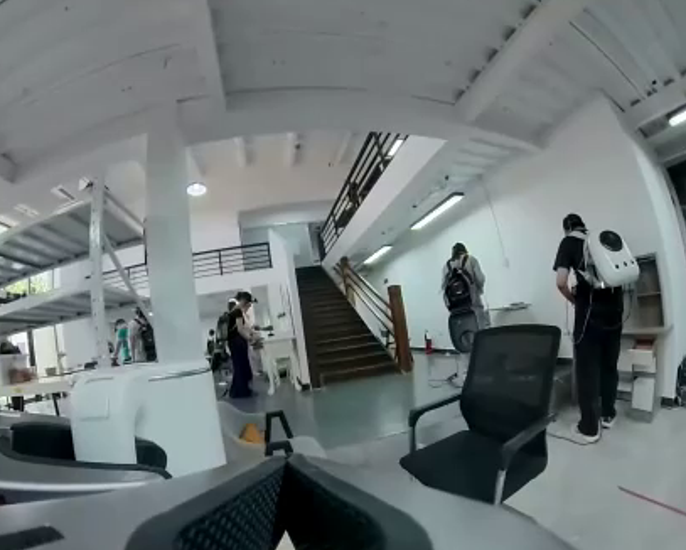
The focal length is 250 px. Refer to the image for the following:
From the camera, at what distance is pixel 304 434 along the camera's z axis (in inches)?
68.51

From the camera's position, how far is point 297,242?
5.989 metres

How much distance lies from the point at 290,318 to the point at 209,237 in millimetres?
3902

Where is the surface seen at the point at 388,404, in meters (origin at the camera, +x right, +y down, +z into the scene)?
(0.485, 1.231, 2.315)

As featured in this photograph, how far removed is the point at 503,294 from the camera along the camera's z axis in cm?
331.8

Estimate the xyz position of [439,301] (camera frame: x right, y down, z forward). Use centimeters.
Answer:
(170.6, 42.0, 454.2)

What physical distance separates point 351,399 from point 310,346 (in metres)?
0.943

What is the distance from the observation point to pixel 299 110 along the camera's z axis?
1801 millimetres

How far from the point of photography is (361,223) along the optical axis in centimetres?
448.8

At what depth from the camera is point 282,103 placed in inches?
69.53

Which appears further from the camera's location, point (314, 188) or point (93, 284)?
point (314, 188)

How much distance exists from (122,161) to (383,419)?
9.804 feet

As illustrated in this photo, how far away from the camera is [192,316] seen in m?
1.338

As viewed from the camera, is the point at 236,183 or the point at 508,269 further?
the point at 236,183

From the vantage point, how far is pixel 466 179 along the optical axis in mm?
3665

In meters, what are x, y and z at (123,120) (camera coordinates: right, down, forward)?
(-1.501, -1.249, 1.389)

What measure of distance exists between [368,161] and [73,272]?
23.152 feet

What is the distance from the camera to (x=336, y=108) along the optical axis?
1.891 metres

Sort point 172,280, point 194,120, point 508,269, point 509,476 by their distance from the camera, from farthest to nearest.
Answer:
1. point 508,269
2. point 194,120
3. point 172,280
4. point 509,476

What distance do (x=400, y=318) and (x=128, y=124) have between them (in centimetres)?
365.4

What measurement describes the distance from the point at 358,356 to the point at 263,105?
10.807ft

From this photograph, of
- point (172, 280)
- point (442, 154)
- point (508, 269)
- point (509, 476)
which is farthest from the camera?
point (508, 269)
